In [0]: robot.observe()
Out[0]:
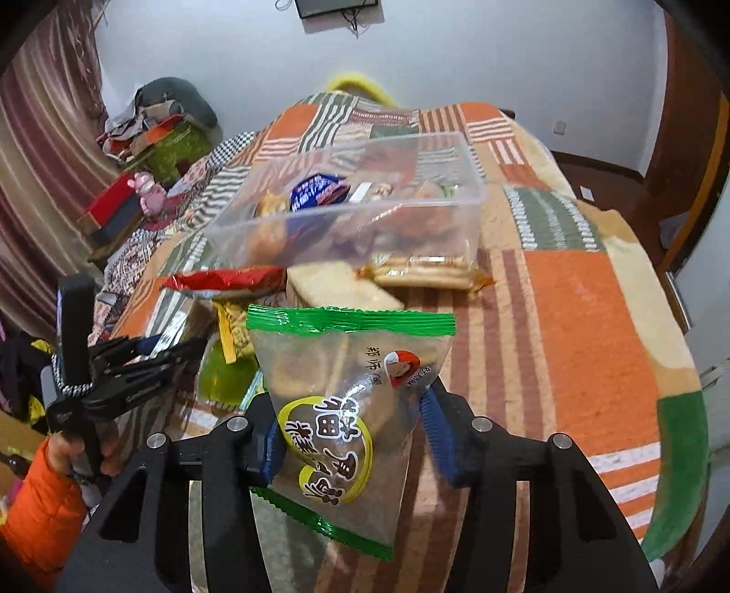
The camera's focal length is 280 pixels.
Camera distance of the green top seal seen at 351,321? 0.101 m
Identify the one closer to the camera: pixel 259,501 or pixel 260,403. pixel 260,403
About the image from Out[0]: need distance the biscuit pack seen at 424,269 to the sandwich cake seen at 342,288 0.061 m
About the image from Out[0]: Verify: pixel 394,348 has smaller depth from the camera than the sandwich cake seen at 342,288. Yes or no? yes
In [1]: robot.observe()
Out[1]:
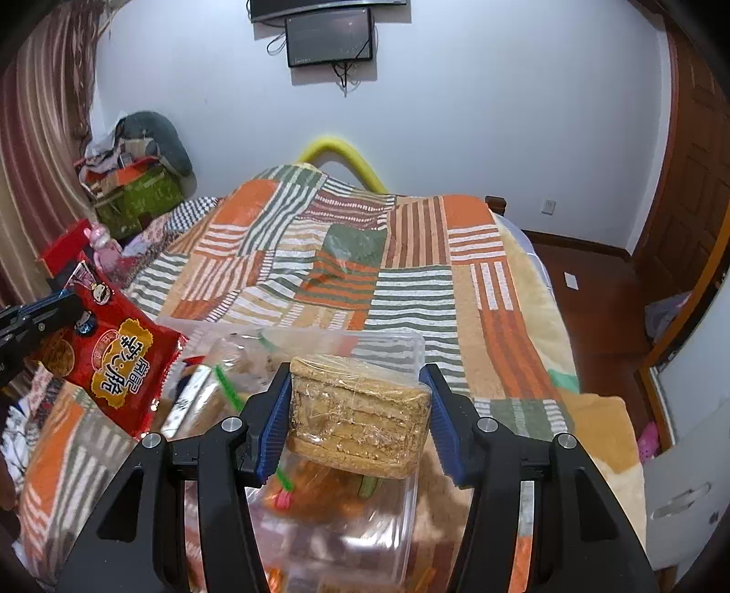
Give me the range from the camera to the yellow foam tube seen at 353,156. 1.300 m
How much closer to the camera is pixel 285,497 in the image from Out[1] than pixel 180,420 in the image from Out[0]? 0.076 m
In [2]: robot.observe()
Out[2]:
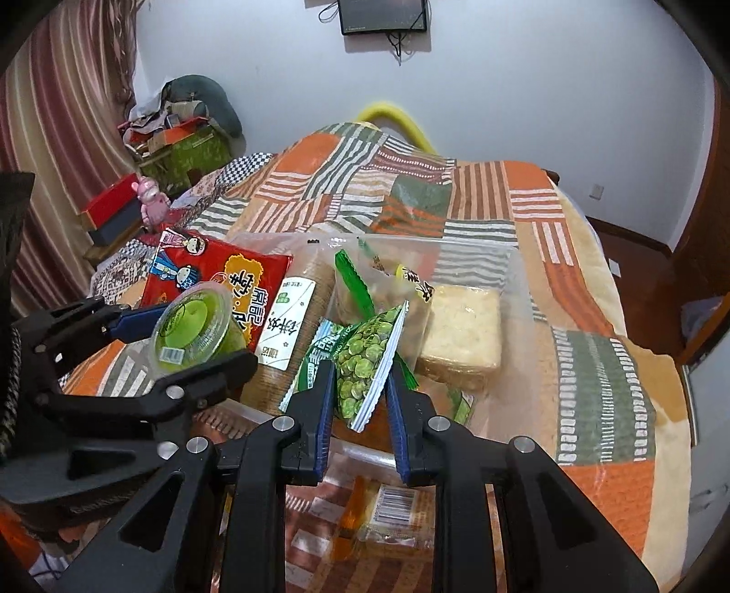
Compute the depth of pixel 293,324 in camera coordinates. 0.162 m
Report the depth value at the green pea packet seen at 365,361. 0.114 m
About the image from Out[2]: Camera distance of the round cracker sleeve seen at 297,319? 0.163 m
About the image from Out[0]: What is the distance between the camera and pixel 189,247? 0.404 m
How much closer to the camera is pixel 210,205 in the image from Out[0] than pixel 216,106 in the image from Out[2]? 0.620 m
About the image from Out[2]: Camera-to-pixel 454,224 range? 0.451 m
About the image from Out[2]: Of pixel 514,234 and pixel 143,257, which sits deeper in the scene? pixel 143,257
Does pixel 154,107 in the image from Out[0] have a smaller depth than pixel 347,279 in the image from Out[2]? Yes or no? no
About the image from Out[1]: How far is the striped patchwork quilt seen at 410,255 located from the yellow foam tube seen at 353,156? 1.044 m
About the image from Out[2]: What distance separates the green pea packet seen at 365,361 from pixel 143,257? 0.802 m
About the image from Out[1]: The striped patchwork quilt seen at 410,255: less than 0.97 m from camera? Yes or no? yes
